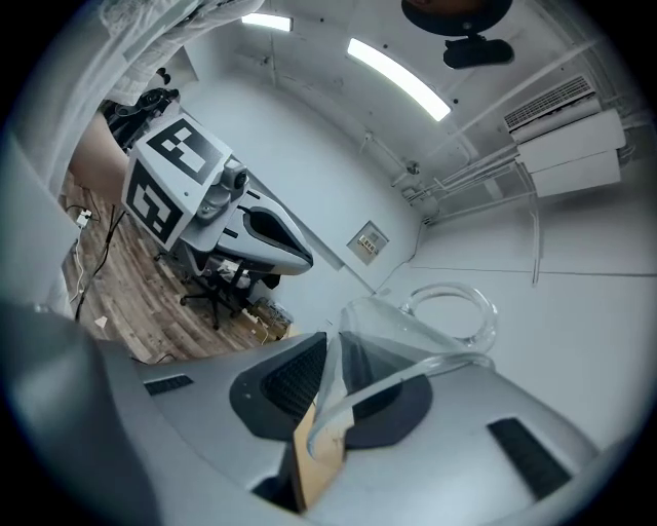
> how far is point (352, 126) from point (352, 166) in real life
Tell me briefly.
Just about 0.64 meters.
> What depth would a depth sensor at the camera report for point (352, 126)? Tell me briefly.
Approximately 1.89 meters.
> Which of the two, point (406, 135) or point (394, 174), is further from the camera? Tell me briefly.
Point (394, 174) sits farther back.
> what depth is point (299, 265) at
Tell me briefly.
Roughly 0.17 meters from the viewpoint.
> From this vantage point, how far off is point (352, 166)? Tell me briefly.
About 2.11 meters.
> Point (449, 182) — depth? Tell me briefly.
1.55 meters, roughly.
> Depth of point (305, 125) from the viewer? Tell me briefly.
Looks like 1.94 meters.
